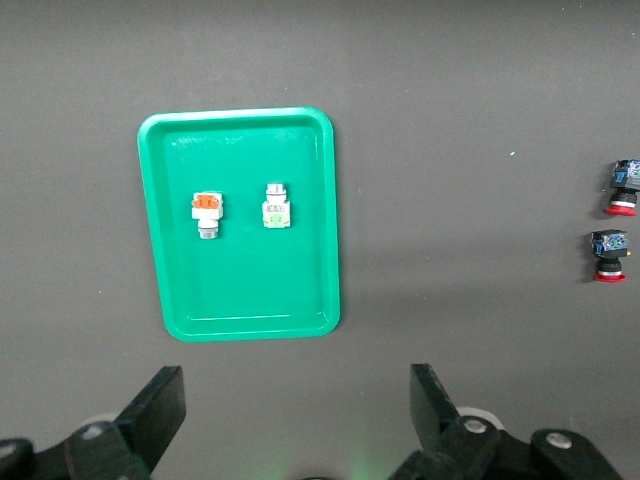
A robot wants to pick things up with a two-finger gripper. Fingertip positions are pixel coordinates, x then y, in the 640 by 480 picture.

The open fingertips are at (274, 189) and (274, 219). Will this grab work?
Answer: No

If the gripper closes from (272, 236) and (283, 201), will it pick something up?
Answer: No

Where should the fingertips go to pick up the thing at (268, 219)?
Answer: [[258, 205], [296, 204]]

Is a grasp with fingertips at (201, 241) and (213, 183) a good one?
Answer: Yes

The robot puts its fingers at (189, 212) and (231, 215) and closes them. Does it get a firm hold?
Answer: Yes

